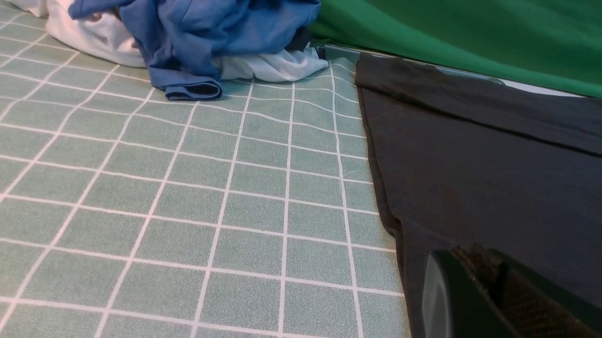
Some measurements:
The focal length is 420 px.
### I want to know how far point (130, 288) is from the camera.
Roughly 27.3 cm

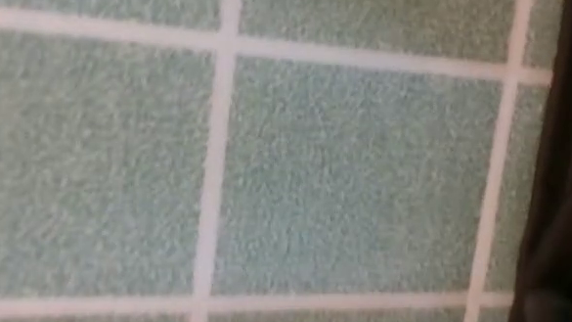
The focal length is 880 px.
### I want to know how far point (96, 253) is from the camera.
Roughly 13.0 cm

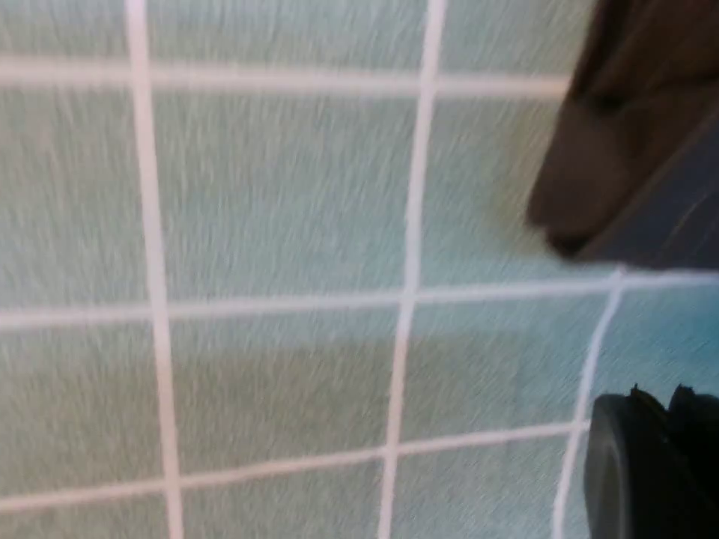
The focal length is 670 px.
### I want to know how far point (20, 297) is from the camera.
Roughly 12.3 cm

